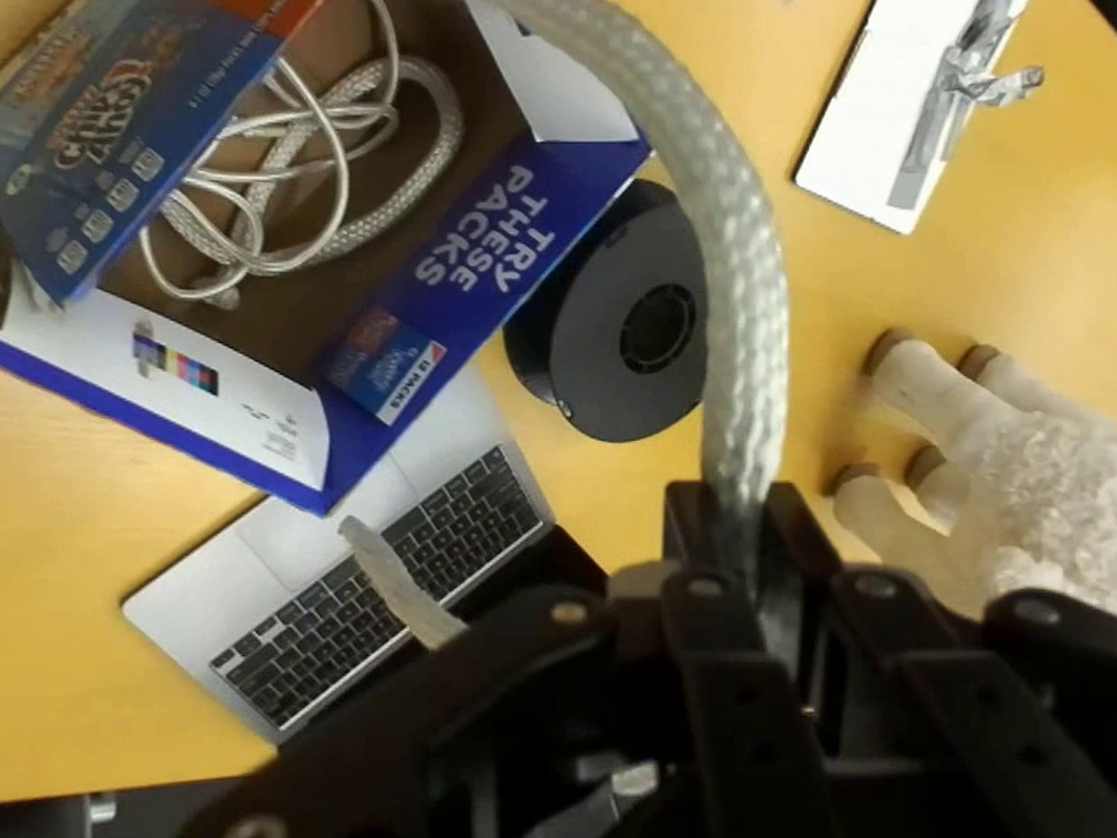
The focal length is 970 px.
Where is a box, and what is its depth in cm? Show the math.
Pixel: (283, 384)
Opposite edges: (63, 12), (457, 370)
Span in pixels = sqrt((457 - 63)^2 + (370 - 12)^2) = 532 px
Physical span ≈ 25.0 cm
Depth = focal length * physical span / span in pixels = 970 * 25.0 / 532 = 45.6 cm
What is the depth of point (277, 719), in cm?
77.4
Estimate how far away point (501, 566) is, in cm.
84.2
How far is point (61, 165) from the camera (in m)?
0.369
